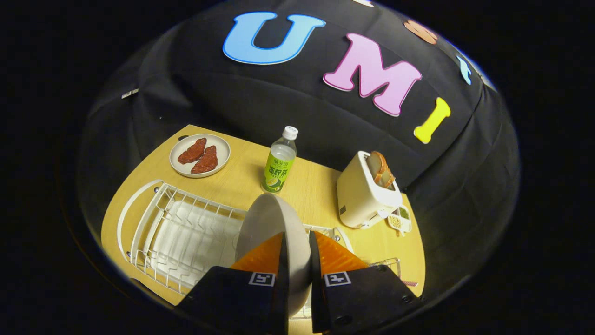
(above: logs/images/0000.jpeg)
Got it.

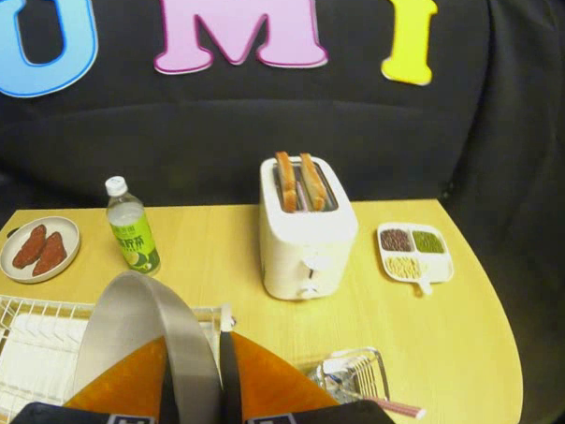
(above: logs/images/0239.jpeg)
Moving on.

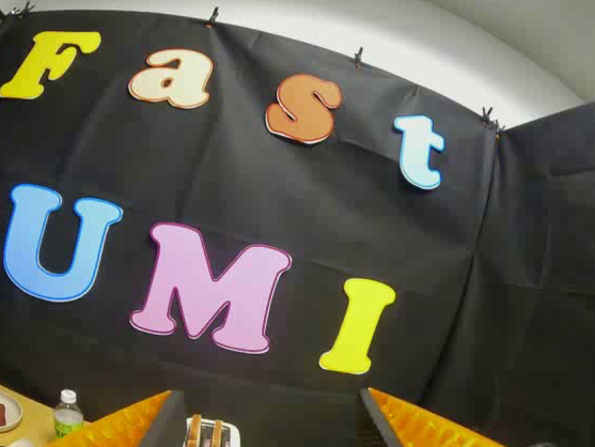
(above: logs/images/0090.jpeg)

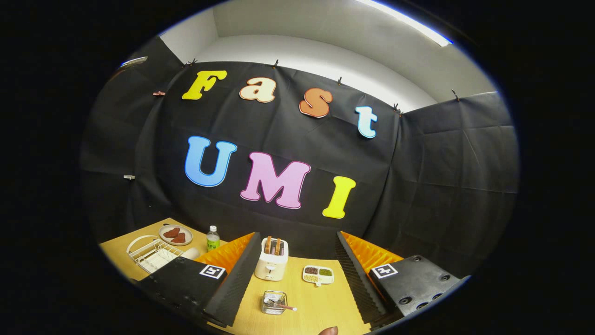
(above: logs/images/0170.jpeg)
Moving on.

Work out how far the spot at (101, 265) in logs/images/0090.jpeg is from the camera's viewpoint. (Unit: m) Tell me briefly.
About 0.745 metres.
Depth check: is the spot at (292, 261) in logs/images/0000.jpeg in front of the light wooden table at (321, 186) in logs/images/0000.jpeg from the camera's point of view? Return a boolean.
true
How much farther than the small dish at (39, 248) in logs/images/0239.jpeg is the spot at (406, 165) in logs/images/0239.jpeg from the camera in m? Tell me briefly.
About 0.321 metres.
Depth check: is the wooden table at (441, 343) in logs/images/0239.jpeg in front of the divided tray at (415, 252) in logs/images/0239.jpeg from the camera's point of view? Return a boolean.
true
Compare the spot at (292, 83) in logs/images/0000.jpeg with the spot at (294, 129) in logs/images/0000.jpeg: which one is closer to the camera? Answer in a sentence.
The closer one is the spot at (294, 129) in logs/images/0000.jpeg.
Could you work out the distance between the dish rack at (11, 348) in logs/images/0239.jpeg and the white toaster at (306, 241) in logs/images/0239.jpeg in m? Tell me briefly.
Around 0.489 metres.
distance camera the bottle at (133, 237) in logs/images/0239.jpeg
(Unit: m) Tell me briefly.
0.408 metres, roughly.
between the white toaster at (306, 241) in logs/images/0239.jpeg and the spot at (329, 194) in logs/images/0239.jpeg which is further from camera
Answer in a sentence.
The spot at (329, 194) in logs/images/0239.jpeg is further.
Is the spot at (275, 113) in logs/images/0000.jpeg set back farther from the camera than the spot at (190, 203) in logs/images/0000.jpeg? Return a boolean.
true
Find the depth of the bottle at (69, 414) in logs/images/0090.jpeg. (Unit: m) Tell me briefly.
Close to 0.431 metres.
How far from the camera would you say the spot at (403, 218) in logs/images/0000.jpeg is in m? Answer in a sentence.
It's 0.480 metres away.
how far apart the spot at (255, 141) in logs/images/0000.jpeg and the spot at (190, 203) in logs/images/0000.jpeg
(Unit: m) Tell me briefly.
approx 0.399 metres
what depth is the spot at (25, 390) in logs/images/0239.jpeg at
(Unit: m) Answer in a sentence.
I'd say 0.240 metres.
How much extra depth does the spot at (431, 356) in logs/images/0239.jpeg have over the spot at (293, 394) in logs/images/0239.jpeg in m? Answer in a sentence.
That's about 0.292 metres.
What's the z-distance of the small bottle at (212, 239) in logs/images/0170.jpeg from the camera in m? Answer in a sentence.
The small bottle at (212, 239) in logs/images/0170.jpeg sits about 0.498 metres away.
